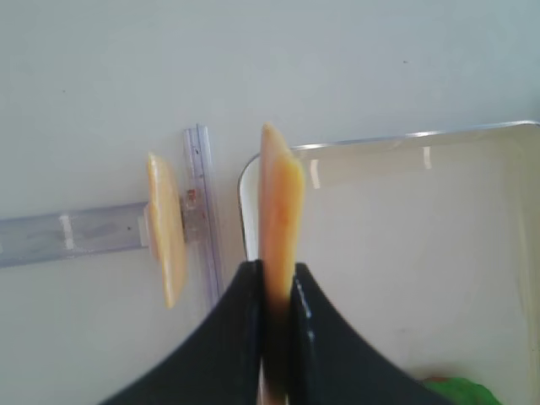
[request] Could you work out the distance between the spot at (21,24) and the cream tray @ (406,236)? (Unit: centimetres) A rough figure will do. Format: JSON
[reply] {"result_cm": 33}
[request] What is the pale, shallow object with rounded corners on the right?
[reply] A cream tray.
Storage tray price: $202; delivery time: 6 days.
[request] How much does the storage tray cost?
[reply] The storage tray costs $202.
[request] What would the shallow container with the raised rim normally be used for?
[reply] It is normally used for holding or carrying items.
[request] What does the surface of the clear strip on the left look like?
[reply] It looks smooth and see-through, with a bright glare mark on it.
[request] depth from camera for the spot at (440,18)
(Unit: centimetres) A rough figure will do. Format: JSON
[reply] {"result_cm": 33}
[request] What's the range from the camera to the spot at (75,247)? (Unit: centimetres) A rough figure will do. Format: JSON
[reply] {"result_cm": 31}
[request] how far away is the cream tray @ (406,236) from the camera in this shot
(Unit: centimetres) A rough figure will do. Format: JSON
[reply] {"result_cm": 34}
